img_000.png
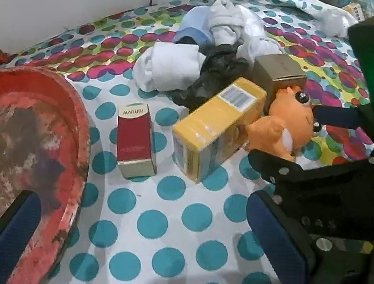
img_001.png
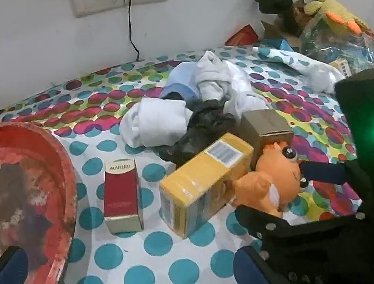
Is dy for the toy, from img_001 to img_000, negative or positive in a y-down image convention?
negative
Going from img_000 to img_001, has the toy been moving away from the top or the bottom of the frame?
the top
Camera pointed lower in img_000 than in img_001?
yes
